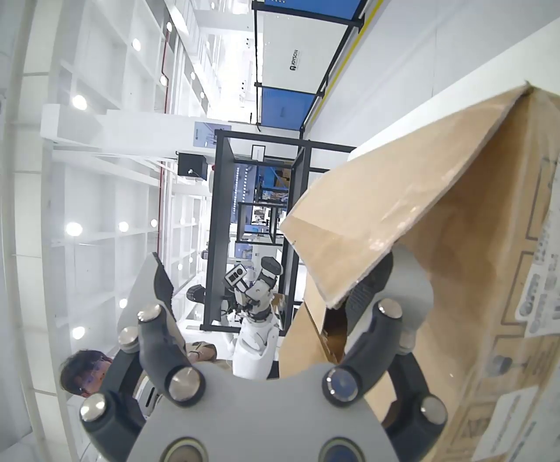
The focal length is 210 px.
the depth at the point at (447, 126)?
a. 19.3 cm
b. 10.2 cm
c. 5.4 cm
b
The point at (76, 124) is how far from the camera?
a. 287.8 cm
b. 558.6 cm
a
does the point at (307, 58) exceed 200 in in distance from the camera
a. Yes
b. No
b
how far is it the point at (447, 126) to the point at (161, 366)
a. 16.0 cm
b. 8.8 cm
a
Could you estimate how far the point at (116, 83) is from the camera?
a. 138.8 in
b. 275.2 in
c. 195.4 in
a
